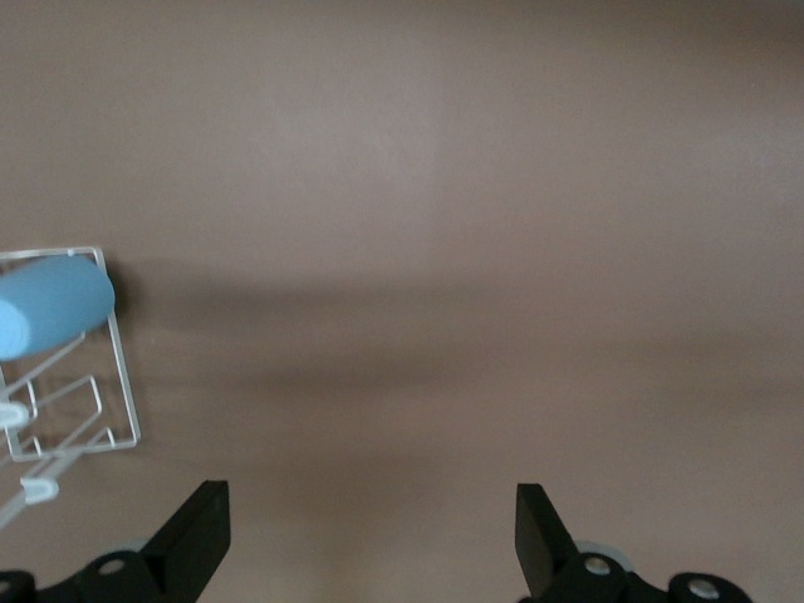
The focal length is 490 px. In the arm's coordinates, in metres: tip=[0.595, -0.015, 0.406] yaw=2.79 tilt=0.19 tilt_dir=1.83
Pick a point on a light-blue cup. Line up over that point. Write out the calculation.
Light-blue cup: at (57, 298)
Spot straight below the gripper: (356, 275)
Error right in the picture ≈ -0.263 m
Error up in the picture ≈ 0.010 m, after correcting for the viewing angle (in raw pixels, the point is below the landing spot)
Picture right, in the arm's axes = (cos(yaw), sin(yaw)) = (cos(2.79), sin(2.79)) = (-0.939, 0.344)
Picture up, in the arm's axes = (-sin(yaw), cos(yaw)) = (-0.344, -0.939)
Move = error right × picture right + error up × picture up = -0.263 × (-0.939, 0.344) + 0.010 × (-0.344, -0.939) = (0.244, -0.100) m
New position = tip + move = (0.595, -0.015) + (0.244, -0.100) = (0.839, -0.115) m
Length of the move = √(0.244² + (-0.100)²) = 0.264 m
Lined up to begin with (within 0.02 m)? 0.264 ≥ 0.02, so no
